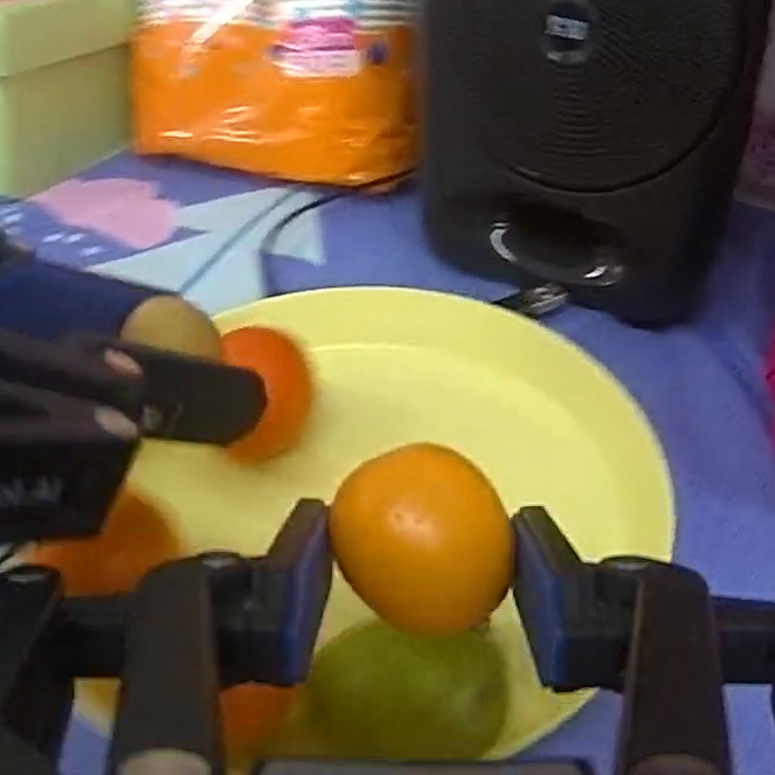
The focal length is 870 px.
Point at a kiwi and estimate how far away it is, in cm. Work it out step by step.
Location: (170, 329)
Edges: (130, 313), (219, 334)
Span in the image = sqrt((219 - 130)^2 + (334 - 313)^2) = 91 px
True span ≈ 2.2 cm
Distance from the camera = focal length * true span / span in the image = 870 * 2.2 / 91 = 21.0 cm
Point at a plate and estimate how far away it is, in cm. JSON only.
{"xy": [573, 405], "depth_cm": 27.5}
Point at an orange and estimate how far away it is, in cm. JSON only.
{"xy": [423, 541], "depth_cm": 12.0}
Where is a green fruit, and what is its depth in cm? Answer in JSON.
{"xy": [412, 687], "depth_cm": 17.2}
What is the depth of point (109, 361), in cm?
14.9
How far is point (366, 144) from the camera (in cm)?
39.2
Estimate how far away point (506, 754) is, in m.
0.17
